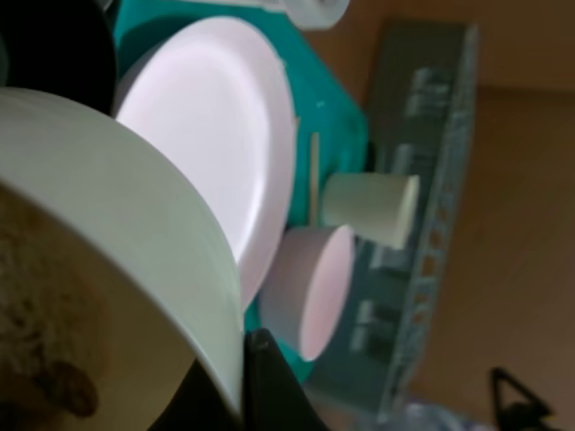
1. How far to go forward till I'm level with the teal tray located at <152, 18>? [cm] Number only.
14.1
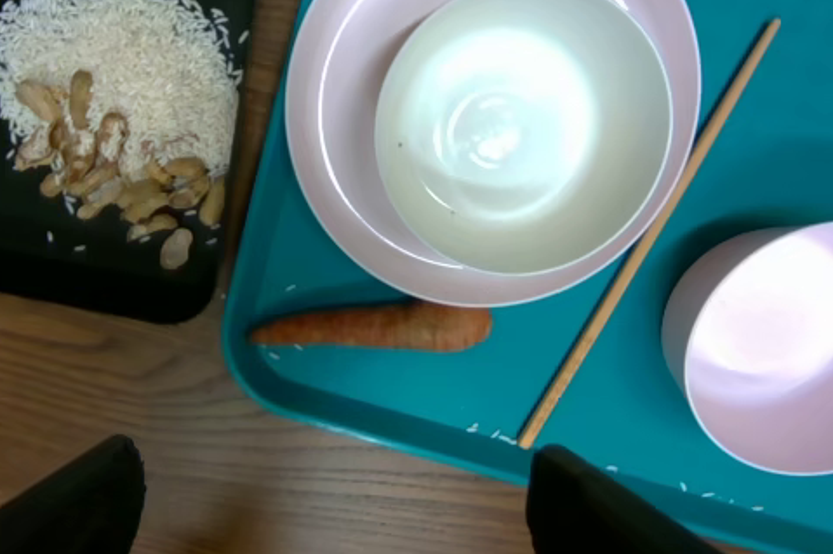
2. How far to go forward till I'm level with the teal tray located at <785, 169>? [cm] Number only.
19.8
